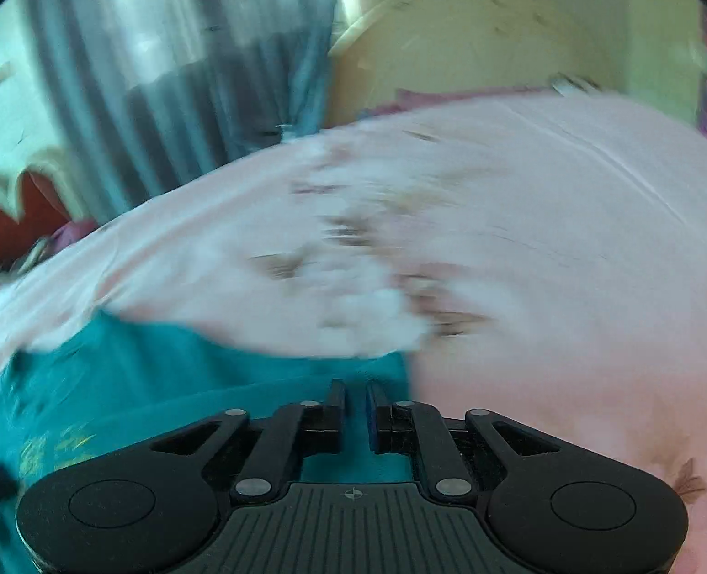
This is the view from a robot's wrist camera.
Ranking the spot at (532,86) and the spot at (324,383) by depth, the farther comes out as the spot at (532,86).
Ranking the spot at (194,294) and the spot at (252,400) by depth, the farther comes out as the spot at (194,294).
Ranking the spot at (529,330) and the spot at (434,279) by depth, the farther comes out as the spot at (434,279).
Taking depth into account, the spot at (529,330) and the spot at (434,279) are 6.7 cm apart.
